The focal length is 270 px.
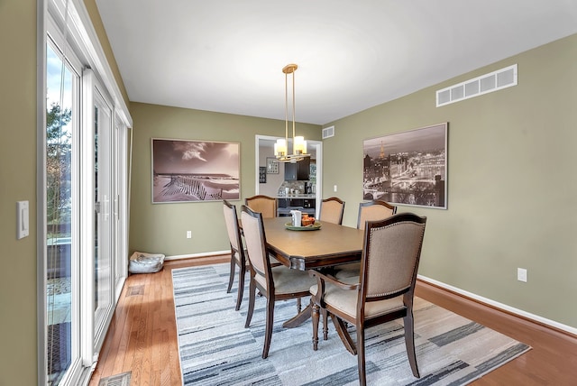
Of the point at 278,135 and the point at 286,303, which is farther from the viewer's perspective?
the point at 278,135

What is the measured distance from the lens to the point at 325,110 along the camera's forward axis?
4391 millimetres

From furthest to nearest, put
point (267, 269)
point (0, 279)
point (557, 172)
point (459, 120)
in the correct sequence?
point (459, 120), point (557, 172), point (267, 269), point (0, 279)

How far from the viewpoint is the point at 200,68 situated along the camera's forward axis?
111 inches

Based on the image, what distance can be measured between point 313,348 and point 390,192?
2.53 meters

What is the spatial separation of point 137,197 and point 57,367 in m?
2.82

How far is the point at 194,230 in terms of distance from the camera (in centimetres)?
435

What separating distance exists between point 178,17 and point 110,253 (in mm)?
2114

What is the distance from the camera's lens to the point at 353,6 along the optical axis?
1.86m

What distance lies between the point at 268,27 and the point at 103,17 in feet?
3.87

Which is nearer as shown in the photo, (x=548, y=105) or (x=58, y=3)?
(x=58, y=3)

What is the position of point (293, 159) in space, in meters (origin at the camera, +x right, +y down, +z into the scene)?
(0.05, -0.36, 2.94)

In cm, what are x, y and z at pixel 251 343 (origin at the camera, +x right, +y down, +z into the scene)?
(-28, 113, 207)

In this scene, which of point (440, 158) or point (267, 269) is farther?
point (440, 158)

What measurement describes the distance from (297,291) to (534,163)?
236 centimetres

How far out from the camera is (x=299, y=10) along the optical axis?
6.22 ft

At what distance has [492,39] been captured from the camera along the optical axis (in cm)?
228

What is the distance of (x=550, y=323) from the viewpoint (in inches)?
92.1

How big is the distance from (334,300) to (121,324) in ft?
6.19

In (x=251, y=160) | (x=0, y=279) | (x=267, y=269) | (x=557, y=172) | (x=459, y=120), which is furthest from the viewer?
(x=251, y=160)

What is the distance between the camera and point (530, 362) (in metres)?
1.87

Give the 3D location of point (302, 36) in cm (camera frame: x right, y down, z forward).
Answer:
(11, -126, 222)

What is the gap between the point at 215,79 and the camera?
10.3 feet
